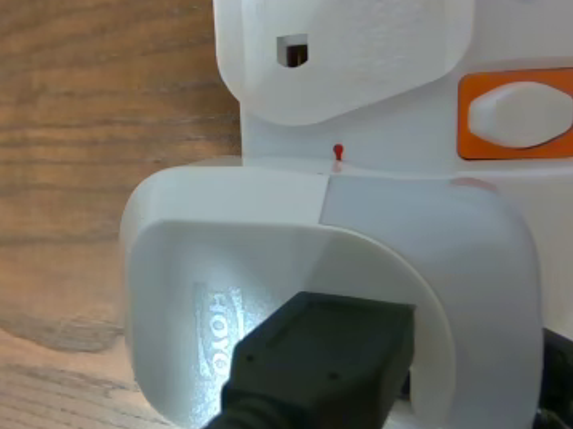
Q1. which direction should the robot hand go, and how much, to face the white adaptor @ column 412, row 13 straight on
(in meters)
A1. right 0.035; up 0.061

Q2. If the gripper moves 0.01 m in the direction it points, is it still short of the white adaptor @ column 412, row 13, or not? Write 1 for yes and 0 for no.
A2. 1

